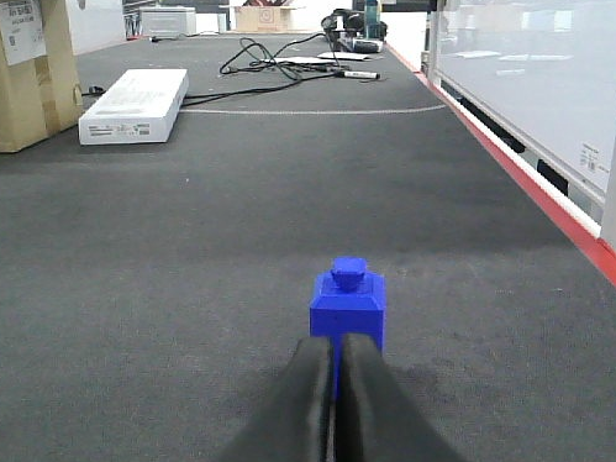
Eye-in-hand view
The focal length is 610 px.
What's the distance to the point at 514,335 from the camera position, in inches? That's 18.9 inches.
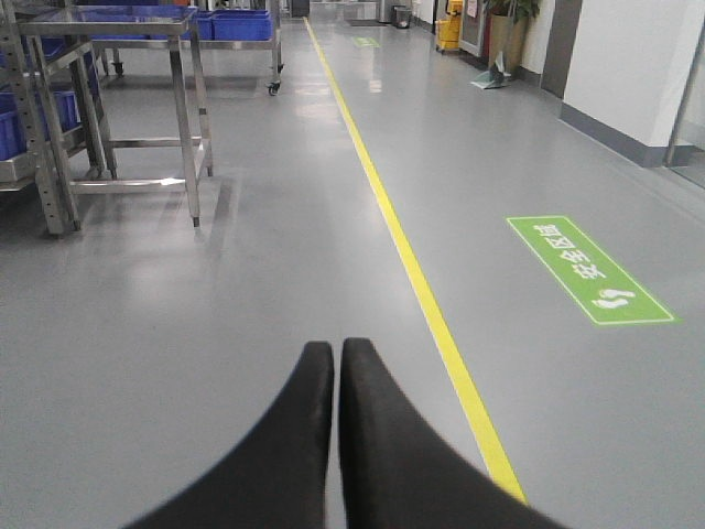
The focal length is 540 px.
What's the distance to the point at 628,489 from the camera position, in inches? That's 45.9 inches.
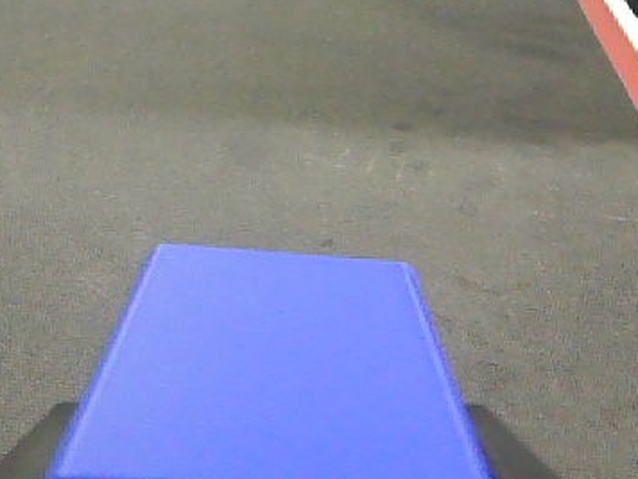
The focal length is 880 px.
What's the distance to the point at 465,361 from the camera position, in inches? That's 17.9 inches.
